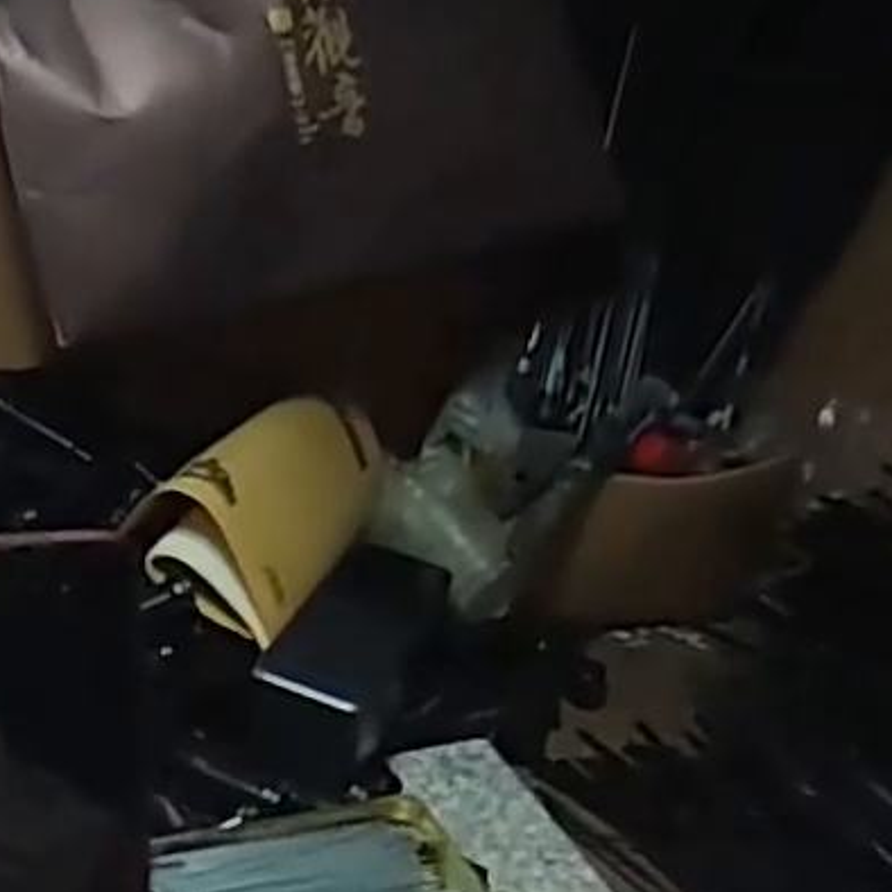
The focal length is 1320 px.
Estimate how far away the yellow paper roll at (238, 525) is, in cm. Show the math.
Edges: (362, 415), (200, 613)
Real size ≈ 12.9 cm
Size in pixels = √((362 - 200)² + (613 - 415)²) = 256 px
Distance = focal length · real size / size in pixels = 1320 · 12.9 / 256 = 66.5 cm
